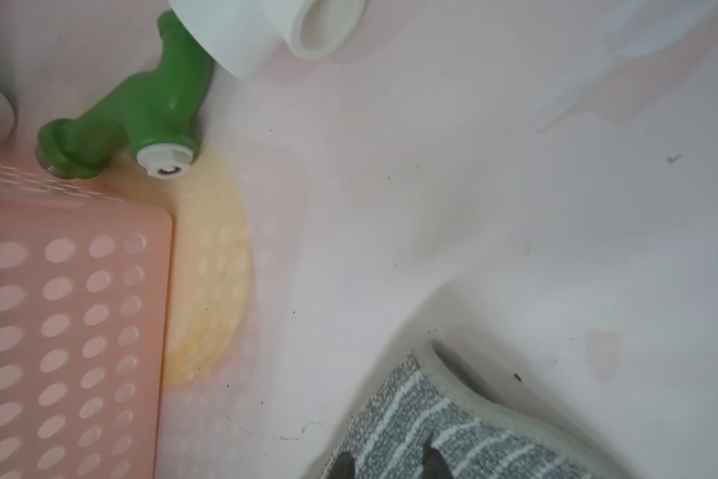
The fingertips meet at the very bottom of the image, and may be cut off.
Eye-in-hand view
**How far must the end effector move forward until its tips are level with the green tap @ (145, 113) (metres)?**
0.104 metres.

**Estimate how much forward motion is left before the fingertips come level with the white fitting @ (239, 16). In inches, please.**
3.4 inches.

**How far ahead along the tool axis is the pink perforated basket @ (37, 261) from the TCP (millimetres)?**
52 millimetres.

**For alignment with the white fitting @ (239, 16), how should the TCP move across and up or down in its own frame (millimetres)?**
54 millimetres to the left; 112 millimetres up.

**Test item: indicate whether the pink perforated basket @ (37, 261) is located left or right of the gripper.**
Left.

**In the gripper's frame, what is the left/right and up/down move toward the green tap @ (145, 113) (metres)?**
0.109 metres to the left; 0.082 metres up.

